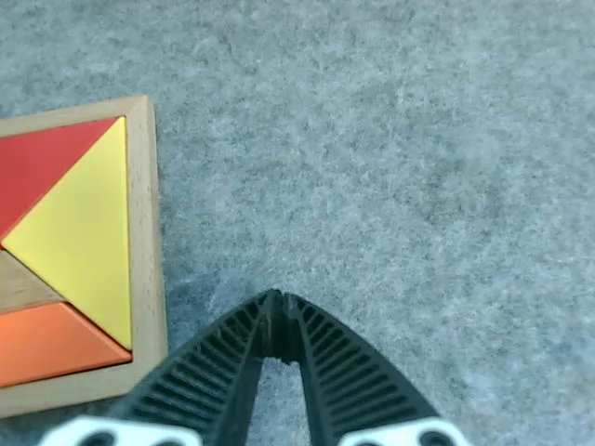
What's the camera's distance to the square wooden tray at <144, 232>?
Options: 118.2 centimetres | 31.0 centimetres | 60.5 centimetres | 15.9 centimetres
15.9 centimetres
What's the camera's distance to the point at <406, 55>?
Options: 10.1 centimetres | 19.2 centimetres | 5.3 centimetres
19.2 centimetres
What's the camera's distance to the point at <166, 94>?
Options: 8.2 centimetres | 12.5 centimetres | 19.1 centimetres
19.1 centimetres
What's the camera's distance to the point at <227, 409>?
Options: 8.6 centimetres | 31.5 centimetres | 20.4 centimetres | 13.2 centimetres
8.6 centimetres
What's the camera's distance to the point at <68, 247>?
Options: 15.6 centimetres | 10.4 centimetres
15.6 centimetres
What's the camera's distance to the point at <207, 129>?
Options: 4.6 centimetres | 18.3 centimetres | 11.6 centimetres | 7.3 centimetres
18.3 centimetres
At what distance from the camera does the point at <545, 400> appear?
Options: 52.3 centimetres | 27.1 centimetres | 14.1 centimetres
14.1 centimetres
